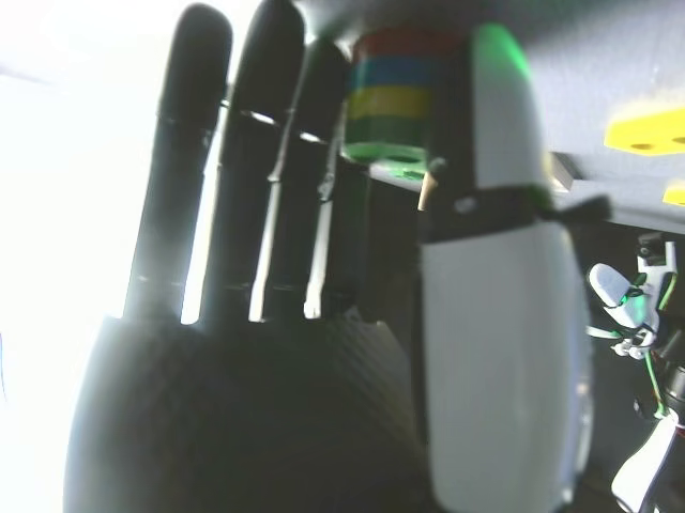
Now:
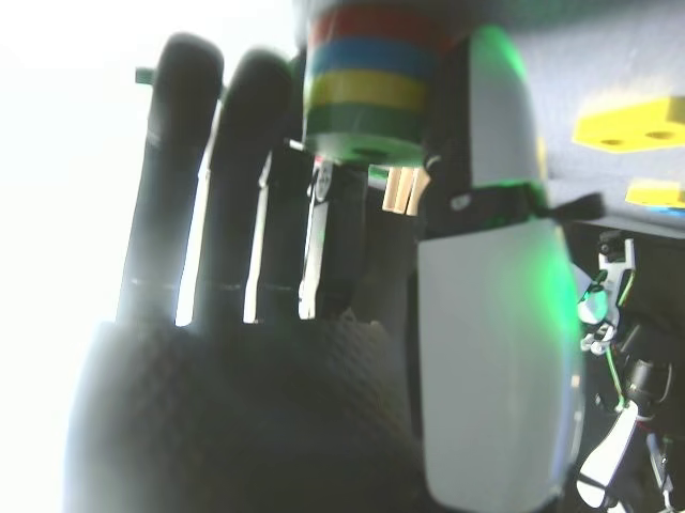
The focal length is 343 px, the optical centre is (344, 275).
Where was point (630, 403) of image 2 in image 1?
[670, 411]
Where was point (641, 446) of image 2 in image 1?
[681, 455]
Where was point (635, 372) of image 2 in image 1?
[675, 379]
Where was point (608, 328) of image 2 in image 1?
[647, 333]
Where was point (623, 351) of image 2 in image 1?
[663, 356]
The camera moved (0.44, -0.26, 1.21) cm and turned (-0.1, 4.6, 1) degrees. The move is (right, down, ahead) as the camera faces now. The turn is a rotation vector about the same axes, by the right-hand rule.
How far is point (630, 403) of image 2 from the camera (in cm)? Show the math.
Same point in image 1: (670, 411)
Lens distortion: too large to triangulate
Estimated depth: about 42.8 cm
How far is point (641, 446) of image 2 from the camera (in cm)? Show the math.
Same point in image 1: (681, 455)
Lens distortion: too large to triangulate
Estimated depth: about 42.8 cm
